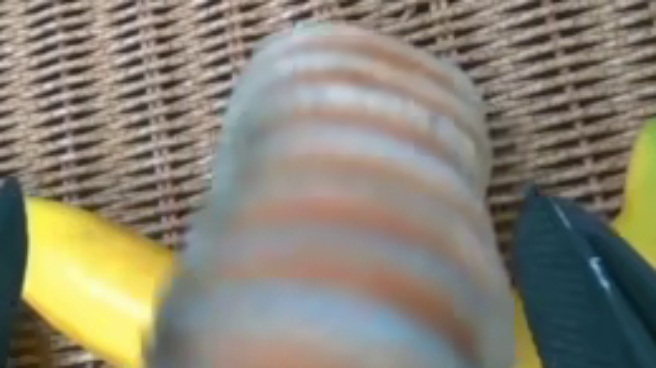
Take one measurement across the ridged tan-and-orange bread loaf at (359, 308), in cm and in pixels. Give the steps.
Actual span ≈ 6.7 cm
Endpoints: (179, 261), (511, 348)
Apparent span = √((511 − 179)² + (348 − 261)²) = 343 px
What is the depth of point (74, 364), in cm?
24.2
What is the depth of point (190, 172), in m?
0.248
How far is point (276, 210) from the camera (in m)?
0.162
